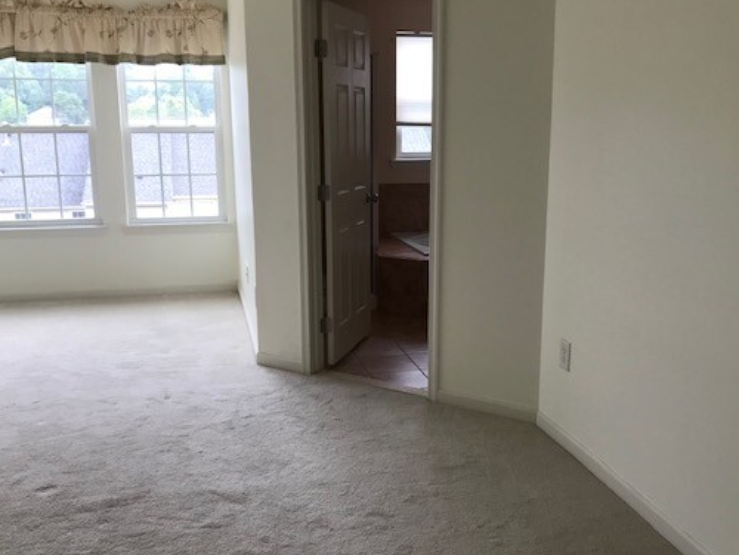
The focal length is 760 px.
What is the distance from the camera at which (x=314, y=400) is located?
3970mm

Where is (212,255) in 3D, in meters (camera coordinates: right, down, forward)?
(-1.34, -0.19, 6.46)

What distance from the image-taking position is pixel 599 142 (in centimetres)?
298

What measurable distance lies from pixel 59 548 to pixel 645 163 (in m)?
2.45

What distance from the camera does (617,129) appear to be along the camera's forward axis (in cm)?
286

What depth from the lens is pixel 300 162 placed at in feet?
13.5

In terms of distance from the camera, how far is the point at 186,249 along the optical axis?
21.0 ft

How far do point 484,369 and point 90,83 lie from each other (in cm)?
405

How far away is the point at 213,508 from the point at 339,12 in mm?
2759

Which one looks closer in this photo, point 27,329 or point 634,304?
point 634,304

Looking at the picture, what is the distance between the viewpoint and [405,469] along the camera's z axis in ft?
10.4

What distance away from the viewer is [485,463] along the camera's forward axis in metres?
3.20

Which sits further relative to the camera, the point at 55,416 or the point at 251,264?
the point at 251,264

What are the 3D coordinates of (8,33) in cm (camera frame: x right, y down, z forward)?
(-264, -179, 562)

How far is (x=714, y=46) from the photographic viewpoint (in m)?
2.31

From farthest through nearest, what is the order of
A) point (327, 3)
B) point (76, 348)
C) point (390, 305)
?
point (390, 305)
point (76, 348)
point (327, 3)

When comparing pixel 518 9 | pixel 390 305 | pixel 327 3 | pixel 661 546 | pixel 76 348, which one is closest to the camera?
pixel 661 546

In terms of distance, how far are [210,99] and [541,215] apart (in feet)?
12.2

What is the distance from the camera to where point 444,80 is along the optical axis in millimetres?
3540

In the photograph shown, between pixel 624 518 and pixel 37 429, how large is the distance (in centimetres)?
266

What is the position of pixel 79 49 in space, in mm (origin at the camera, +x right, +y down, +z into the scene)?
(-2181, -1710, 5751)

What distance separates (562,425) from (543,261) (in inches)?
29.5

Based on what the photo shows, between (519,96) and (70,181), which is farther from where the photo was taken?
(70,181)
